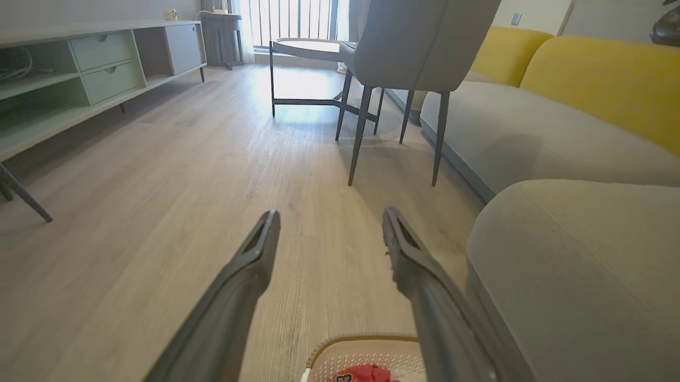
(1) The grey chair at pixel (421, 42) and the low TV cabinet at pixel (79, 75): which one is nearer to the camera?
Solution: grey chair
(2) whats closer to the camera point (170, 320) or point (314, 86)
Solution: point (170, 320)
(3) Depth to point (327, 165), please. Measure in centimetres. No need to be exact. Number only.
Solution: 127
